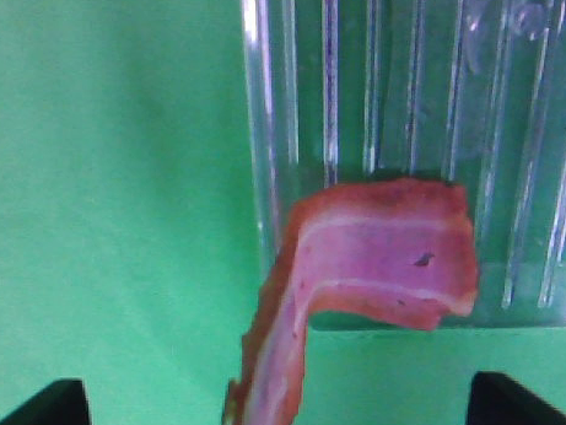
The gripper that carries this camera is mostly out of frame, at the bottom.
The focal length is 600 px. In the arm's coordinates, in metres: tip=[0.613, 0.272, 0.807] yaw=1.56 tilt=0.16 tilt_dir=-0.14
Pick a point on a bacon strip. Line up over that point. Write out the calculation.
Bacon strip: pixel (381, 249)
Where the gripper would land: (276, 418)
Offset right in the image ≈ 0.030 m
Offset up in the image ≈ 0.001 m
Image right, in the arm's axes = (cos(yaw), sin(yaw)) = (cos(1.56), sin(1.56)) = (0.011, 1.000)
Image up, in the arm's axes = (-sin(yaw), cos(yaw)) = (-1.000, 0.011)
Move = offset right · image right + offset up · image up = 0.030 · (0.011, 1.000) + 0.001 · (-1.000, 0.011) = (-0.001, 0.030) m
New position = tip + move = (0.613, 0.272) + (-0.001, 0.030) = (0.612, 0.302) m
Distance to move = √((-0.001)² + 0.030²) = 0.030 m
Already lined up (within 0.02 m)? 0.030 ≥ 0.02, so no
